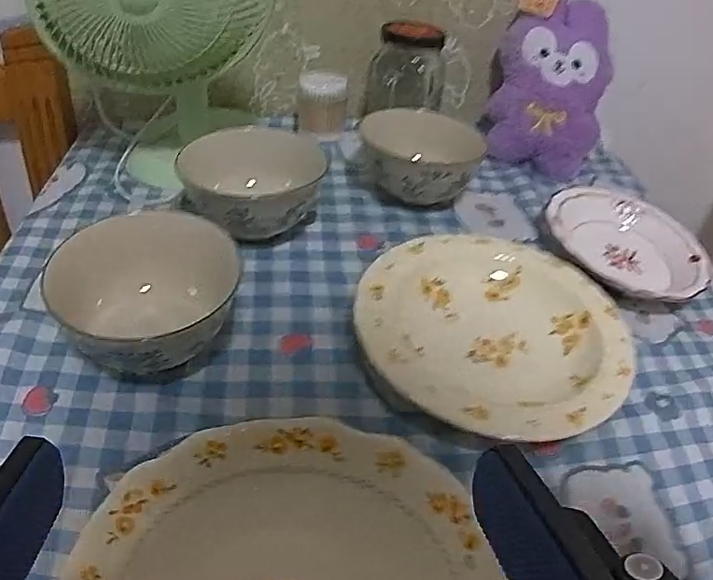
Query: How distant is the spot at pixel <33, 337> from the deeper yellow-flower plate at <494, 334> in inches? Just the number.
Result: 13.4
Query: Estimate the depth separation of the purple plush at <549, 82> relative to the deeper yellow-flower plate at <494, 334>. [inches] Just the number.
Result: 6.8
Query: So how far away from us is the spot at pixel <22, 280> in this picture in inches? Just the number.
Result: 16.5
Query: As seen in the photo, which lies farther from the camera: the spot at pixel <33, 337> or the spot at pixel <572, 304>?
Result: spot at pixel <572, 304>
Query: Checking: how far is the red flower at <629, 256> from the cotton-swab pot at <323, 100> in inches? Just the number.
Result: 14.3
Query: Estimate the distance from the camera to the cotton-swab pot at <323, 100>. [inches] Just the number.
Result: 24.1
